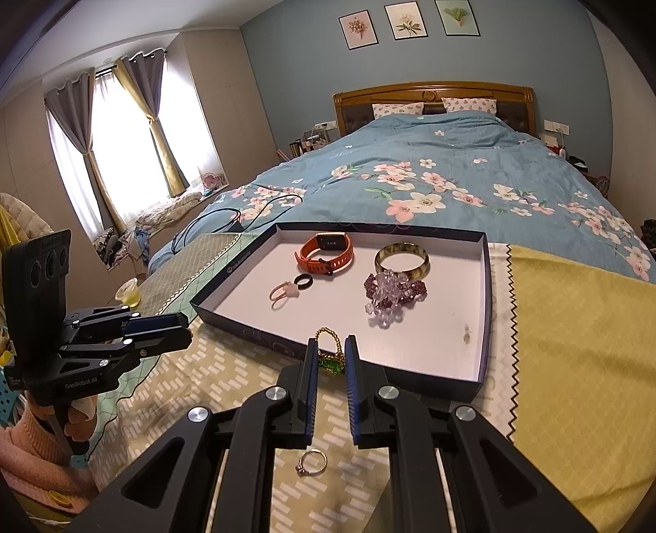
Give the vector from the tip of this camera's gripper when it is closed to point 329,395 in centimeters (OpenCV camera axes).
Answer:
(-0.1, 4.9, 5.2)

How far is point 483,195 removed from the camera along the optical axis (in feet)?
1.91

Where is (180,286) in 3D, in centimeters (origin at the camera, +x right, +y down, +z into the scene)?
(-25.0, 0.4, 37.0)

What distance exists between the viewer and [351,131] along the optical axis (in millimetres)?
2043

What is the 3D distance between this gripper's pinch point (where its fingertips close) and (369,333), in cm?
9.5

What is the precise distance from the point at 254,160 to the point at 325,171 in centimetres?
193.4

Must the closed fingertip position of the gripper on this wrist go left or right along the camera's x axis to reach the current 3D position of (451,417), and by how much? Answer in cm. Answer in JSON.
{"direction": "right", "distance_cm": 3.8}

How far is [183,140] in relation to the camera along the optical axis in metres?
1.99

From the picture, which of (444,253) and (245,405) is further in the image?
(444,253)

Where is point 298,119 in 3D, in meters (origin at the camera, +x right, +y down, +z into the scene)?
(-0.340, -1.800, 2.327)

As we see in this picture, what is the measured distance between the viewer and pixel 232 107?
6.688ft

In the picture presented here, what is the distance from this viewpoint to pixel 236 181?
2.37m

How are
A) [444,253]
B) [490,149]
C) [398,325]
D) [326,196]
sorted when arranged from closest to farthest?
[398,325] < [444,253] < [326,196] < [490,149]

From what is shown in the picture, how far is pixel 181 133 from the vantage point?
1947mm

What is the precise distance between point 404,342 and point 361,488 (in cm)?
12.1

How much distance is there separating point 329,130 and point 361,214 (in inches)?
87.78

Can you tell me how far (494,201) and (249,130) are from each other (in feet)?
8.69

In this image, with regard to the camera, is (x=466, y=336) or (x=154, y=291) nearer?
(x=466, y=336)

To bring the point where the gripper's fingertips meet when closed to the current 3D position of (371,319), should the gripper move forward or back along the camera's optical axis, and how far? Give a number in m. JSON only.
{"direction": "forward", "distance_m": 0.100}

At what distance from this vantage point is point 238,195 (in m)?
1.07

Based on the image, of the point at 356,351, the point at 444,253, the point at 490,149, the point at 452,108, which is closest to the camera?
the point at 356,351

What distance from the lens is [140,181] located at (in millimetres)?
1795

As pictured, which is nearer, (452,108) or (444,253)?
(444,253)

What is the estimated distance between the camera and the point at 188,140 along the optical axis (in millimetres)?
2046

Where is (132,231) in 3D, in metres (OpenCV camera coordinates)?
(-1.692, -0.450, 1.647)

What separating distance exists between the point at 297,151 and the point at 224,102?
990mm

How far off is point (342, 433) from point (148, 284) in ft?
1.52
